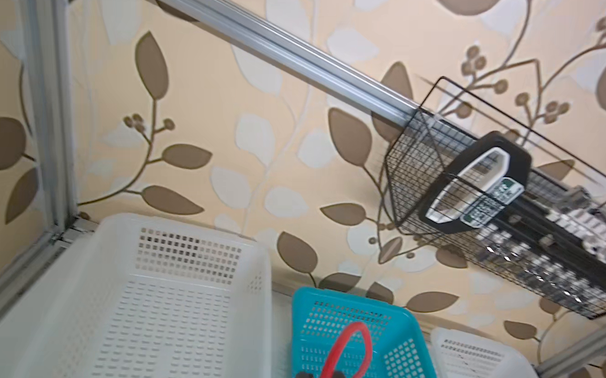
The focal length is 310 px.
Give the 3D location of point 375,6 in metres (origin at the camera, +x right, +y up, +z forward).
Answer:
(0.092, 0.211, 0.395)

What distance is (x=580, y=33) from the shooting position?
386 millimetres

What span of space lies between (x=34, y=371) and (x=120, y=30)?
39.1cm

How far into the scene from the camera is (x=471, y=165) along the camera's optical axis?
0.33 meters

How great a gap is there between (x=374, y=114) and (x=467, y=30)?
15.0 cm

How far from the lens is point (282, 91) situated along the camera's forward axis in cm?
45.7

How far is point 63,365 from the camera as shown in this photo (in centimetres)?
36.9

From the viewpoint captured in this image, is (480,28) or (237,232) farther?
(237,232)

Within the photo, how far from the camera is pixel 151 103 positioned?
18.98 inches

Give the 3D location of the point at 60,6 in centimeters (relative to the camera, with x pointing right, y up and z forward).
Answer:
(-30.2, 21.2, 42.2)

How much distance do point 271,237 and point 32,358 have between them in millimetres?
361

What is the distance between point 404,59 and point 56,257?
62.5cm

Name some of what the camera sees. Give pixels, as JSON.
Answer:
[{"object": "red cable", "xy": [345, 335]}]

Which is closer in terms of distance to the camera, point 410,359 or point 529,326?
point 410,359

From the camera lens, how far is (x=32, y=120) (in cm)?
47.7

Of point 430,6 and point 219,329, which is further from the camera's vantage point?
point 219,329

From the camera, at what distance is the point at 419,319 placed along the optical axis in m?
0.70

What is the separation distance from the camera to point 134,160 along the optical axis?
1.749ft
